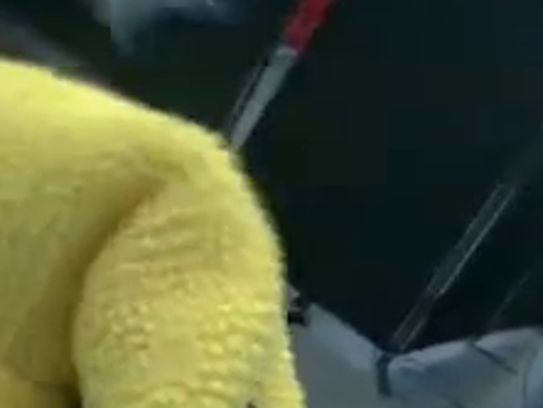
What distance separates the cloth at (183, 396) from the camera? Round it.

8 cm

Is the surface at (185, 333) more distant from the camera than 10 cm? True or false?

false

